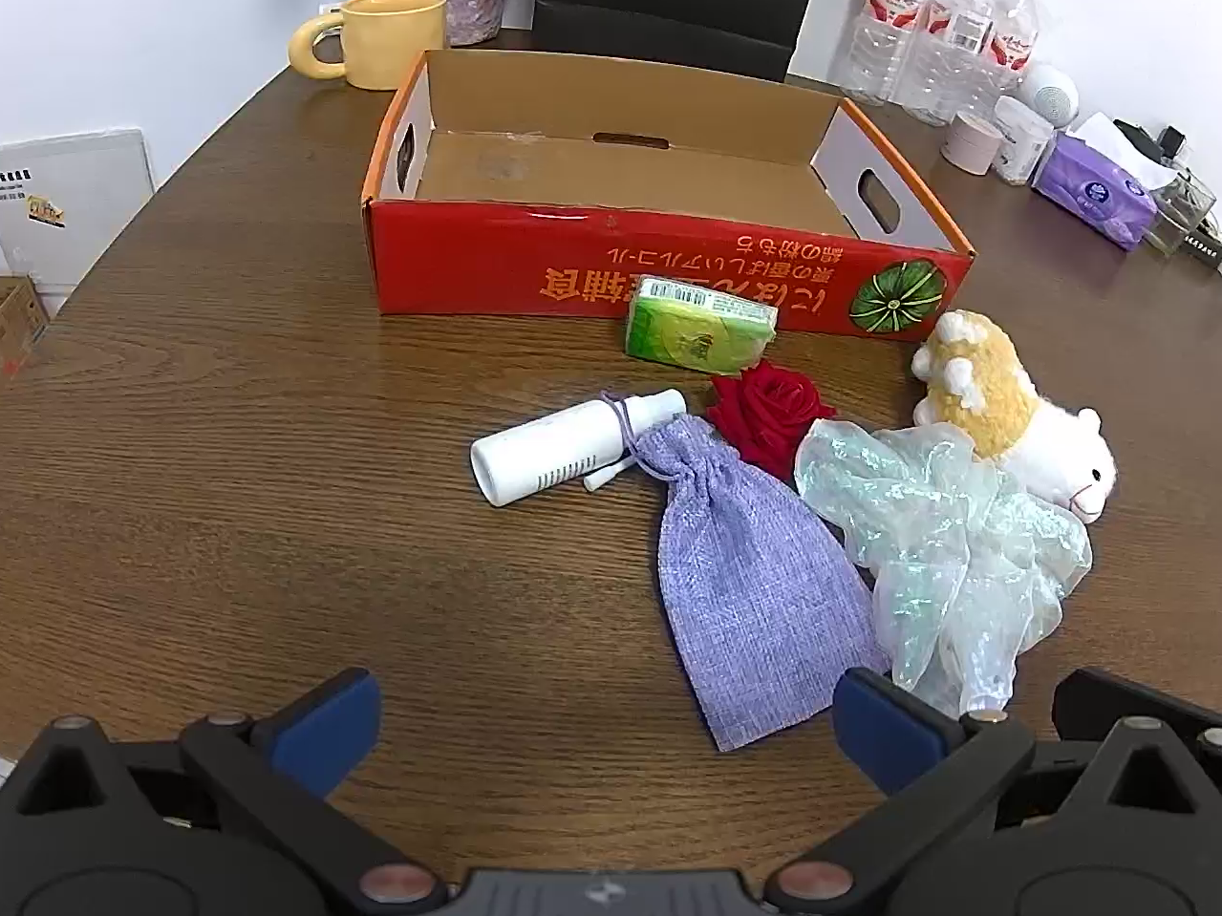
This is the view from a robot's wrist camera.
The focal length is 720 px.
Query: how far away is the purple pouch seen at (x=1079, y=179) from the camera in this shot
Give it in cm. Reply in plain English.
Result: Estimated at 59.0 cm.
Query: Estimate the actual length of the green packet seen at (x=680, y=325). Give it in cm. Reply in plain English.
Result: It comes to about 6.7 cm.
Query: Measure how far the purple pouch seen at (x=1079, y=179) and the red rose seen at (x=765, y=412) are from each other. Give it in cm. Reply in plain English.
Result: That's roughly 60.7 cm.
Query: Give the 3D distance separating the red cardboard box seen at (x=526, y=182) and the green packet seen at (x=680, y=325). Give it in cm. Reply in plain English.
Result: It comes to 20.5 cm.
